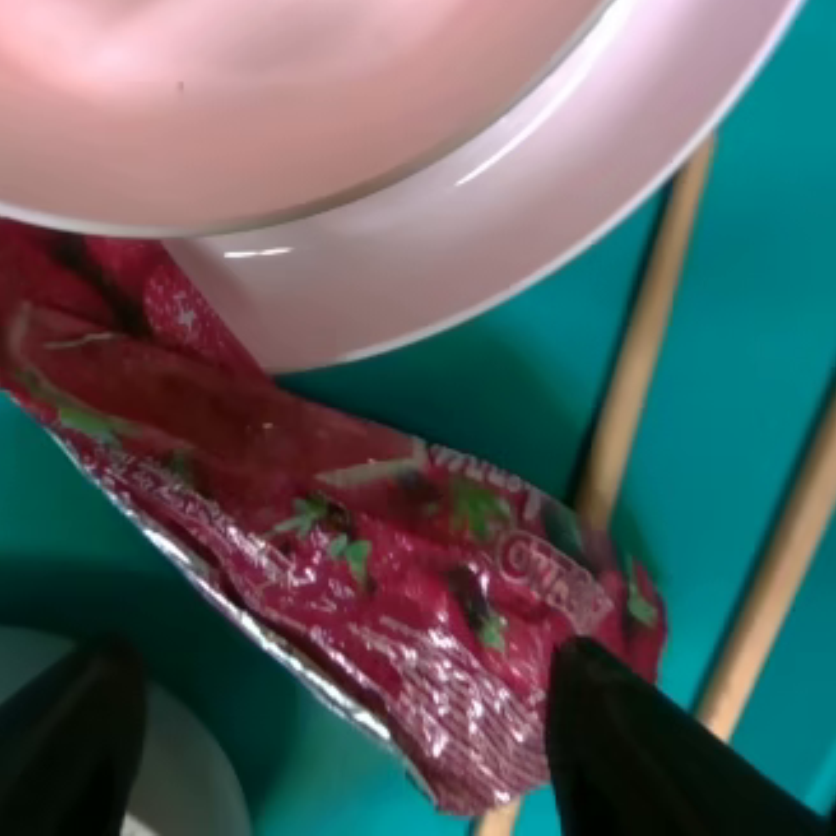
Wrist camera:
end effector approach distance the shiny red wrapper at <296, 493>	2.3cm.
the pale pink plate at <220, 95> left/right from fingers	Left 1.9cm.
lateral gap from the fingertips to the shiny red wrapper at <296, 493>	Left 0.6cm.
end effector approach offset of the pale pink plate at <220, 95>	6.5cm.
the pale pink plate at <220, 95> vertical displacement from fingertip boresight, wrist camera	Up 5.5cm.
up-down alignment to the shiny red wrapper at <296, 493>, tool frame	Up 0.9cm.
